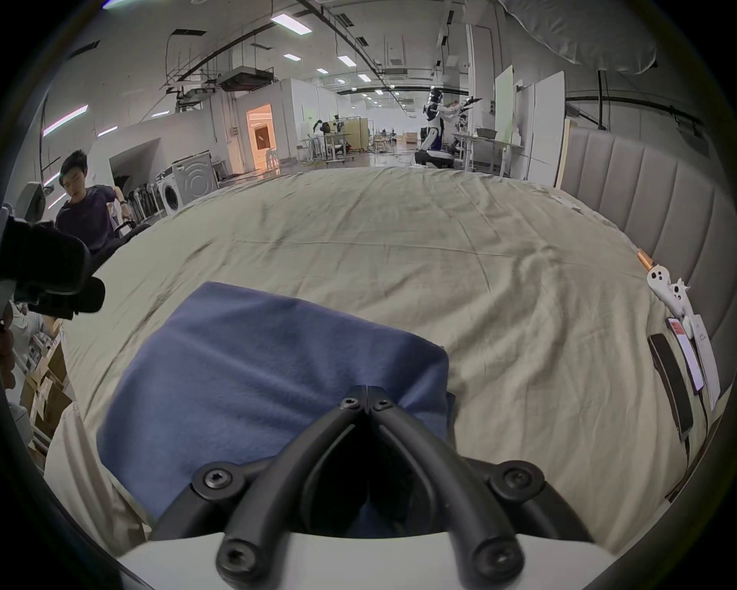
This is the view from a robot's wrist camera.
Query: From the camera, how far is the point at (249,230)?
Options: 2 in | 4 in | 7 in | 14 in
Result: 14 in
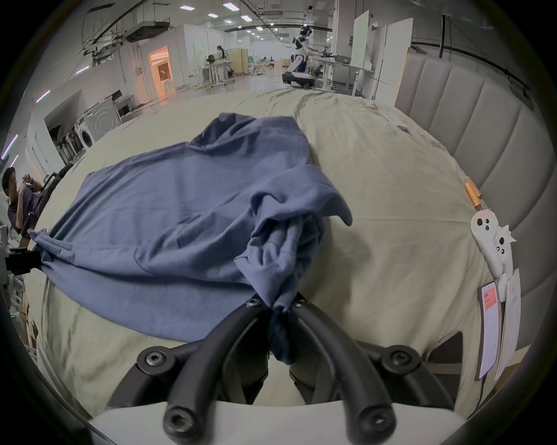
Query: From the camera, how far is the point at (344,298)?
Options: 5 in | 2 in | 1 in
Result: 5 in
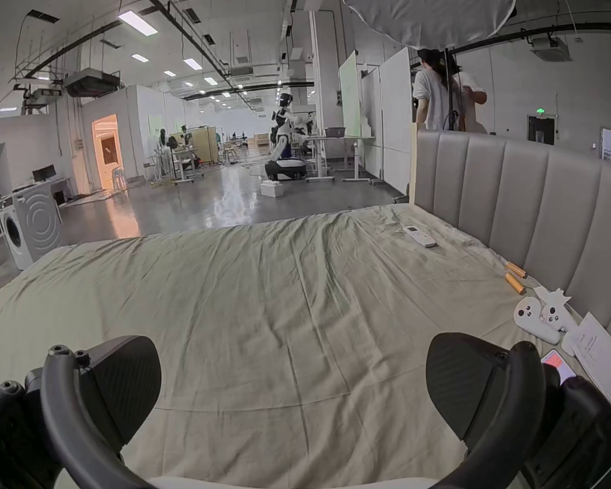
Query: From the camera, how far is the point at (190,119)?
Options: 1401 in | 235 in | 773 in | 426 in
Result: 235 in
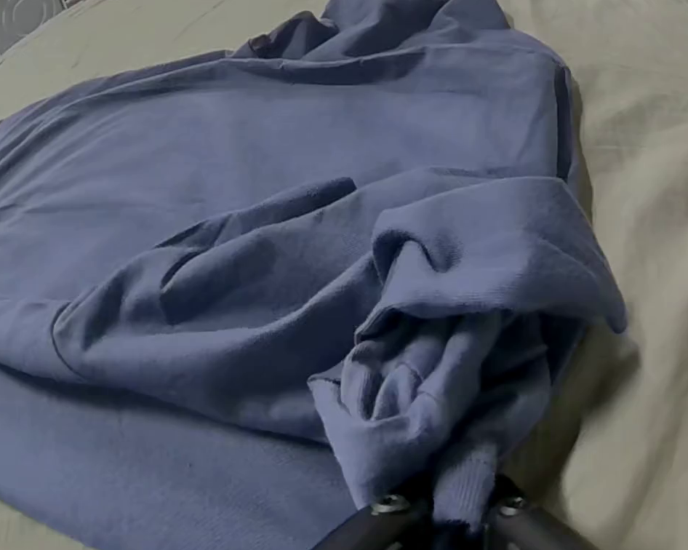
Query: From the camera, how far is the point at (270,349)?
Options: 5 in | 8 in
Result: 5 in
